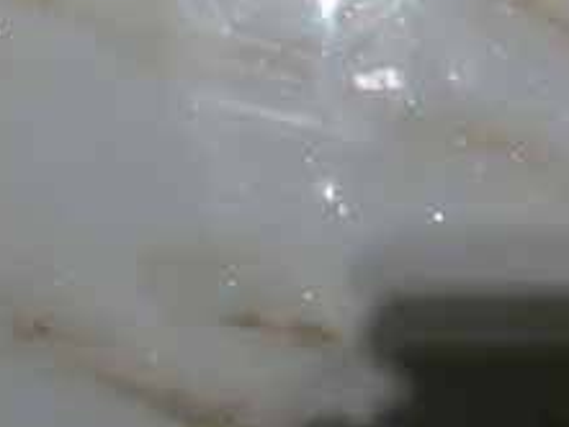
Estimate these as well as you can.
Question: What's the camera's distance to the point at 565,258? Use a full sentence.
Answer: The camera is separated from the point at 565,258 by 42 centimetres.

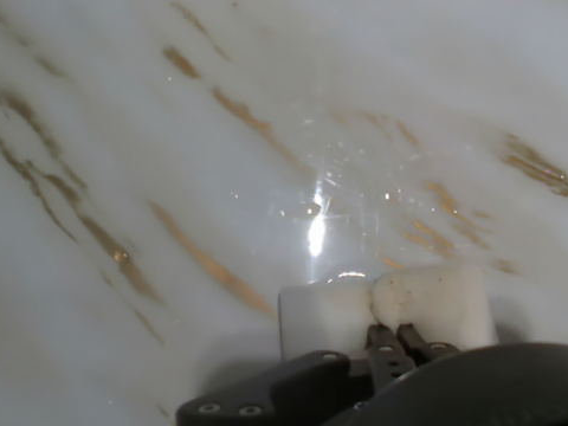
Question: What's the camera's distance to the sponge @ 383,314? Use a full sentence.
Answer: The camera is separated from the sponge @ 383,314 by 18 centimetres.

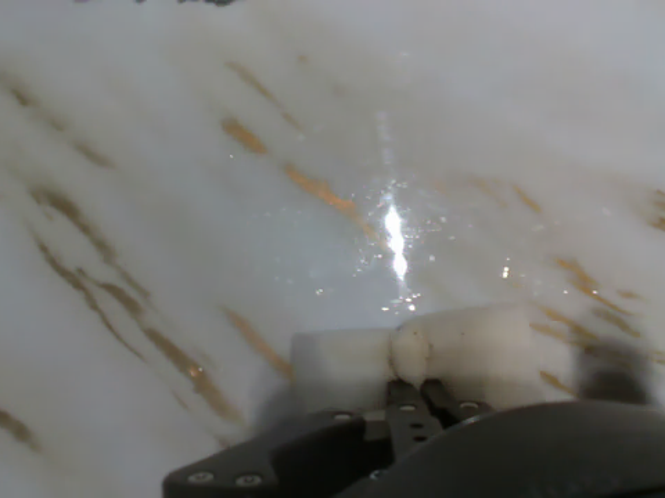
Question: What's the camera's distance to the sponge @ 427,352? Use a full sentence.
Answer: The camera is separated from the sponge @ 427,352 by 18 centimetres.

